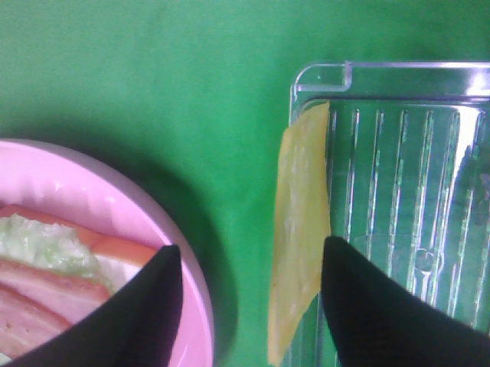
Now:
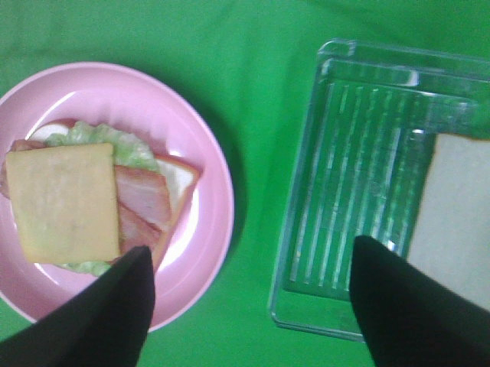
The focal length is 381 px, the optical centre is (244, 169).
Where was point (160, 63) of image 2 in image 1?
[82, 111]
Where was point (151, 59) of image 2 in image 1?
[69, 107]
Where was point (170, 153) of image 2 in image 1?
[119, 234]
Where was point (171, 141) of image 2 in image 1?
[117, 218]
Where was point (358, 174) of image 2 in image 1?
[393, 240]
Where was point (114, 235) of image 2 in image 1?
hidden
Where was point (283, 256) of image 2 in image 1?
[296, 354]
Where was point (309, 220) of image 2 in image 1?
hidden
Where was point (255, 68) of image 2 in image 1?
[215, 101]
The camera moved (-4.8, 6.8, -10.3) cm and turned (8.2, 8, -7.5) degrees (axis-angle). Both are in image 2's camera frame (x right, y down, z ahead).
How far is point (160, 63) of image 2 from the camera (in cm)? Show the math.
Same point in image 1: (82, 111)
Lens distortion: small
Corrected for the turn = (82, 111) rotated by (-8.2, -8, 7.5) degrees = (24, 138)
Parallax in x = 24 − 160 = -136 px
Pixels from centre = 24 − 244 = -220 px
Depth = (focal length × move right − pixels from centre × move ahead) ÷ parallax = (381 × (-4.8) − (-220) × (-10.3)) ÷ (-136) = (-1828.8 − 2266) ÷ (-136) = -4094.8 ÷ (-136) = 30.1 cm
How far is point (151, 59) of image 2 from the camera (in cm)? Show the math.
Same point in image 1: (69, 107)
Lens distortion: small
Corrected for the turn = (69, 107) rotated by (-8.2, -8, 7.5) degrees = (11, 132)
Parallax in x = 11 − 151 = -140 px
Pixels from centre = 11 − 244 = -233 px
Depth = (focal length × move right − pixels from centre × move ahead) ÷ parallax = (381 × (-4.8) − (-233) × (-10.3)) ÷ (-140) = (-1828.8 − 2399.9) ÷ (-140) = -4228.7 ÷ (-140) = 30.2 cm
